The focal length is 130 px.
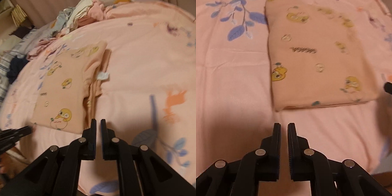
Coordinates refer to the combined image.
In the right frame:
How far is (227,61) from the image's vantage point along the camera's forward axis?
6.12 inches

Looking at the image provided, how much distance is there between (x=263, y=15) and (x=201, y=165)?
263 mm

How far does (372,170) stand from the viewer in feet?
0.582

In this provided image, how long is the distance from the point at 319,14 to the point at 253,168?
0.276m

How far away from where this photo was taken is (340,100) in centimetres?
17.8

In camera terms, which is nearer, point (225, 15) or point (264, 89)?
point (264, 89)

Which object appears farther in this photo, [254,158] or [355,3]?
[355,3]

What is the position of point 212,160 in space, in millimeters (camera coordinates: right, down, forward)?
(-87, 70, 111)

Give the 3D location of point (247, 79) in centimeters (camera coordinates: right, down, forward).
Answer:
(-5.8, -2.3, 15.5)

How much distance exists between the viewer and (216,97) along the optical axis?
13.5 cm

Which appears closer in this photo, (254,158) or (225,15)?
(254,158)

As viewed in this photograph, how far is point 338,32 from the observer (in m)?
0.226

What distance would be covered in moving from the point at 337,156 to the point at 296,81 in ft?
0.379

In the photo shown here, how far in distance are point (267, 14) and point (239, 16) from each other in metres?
0.054

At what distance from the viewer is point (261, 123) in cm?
14.3

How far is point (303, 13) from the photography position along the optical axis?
211 millimetres

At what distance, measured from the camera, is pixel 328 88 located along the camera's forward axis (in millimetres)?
175
